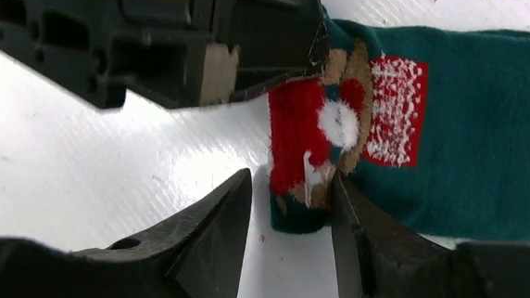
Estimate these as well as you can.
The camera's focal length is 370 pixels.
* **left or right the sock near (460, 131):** right
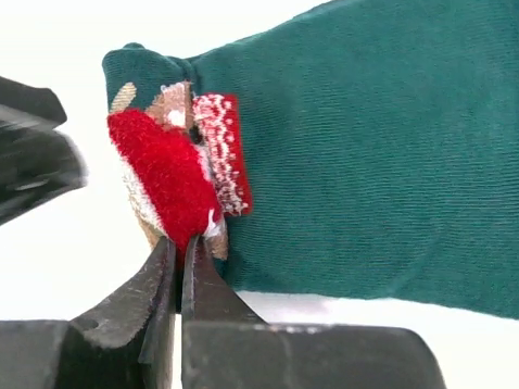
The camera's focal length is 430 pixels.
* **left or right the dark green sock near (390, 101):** right
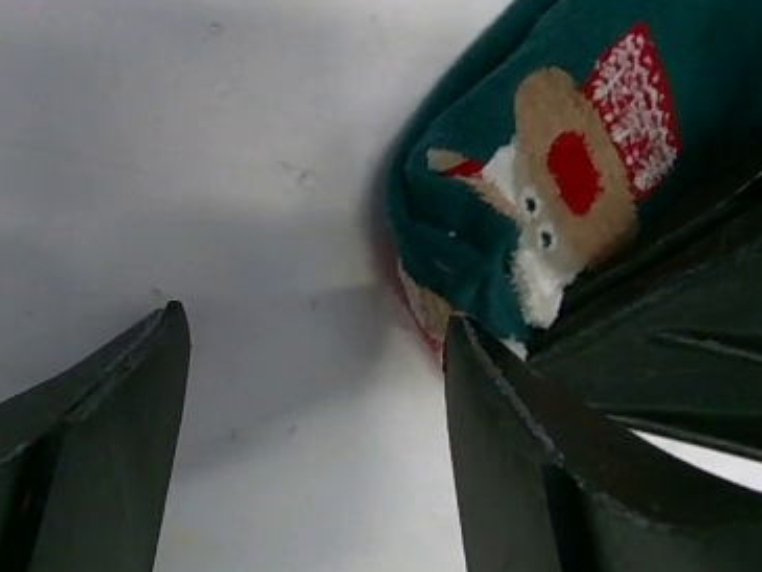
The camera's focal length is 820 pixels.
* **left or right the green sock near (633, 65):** right
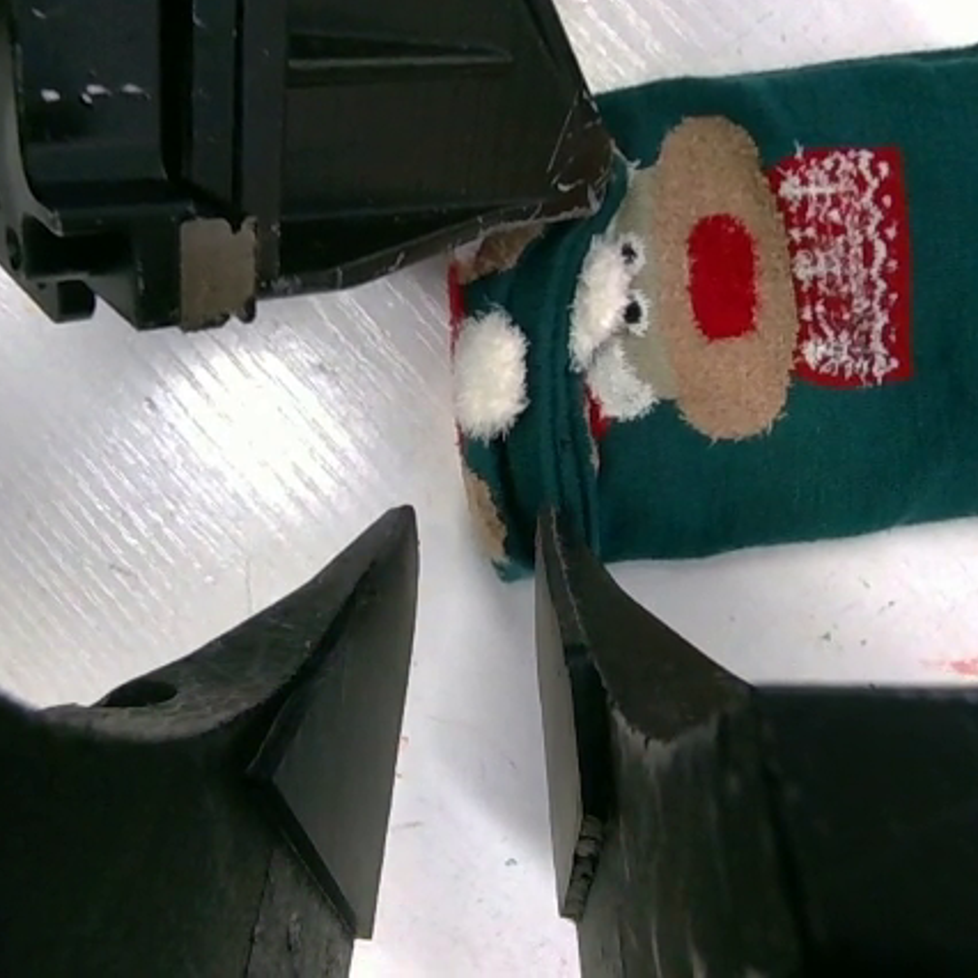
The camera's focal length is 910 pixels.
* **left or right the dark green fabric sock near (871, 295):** right
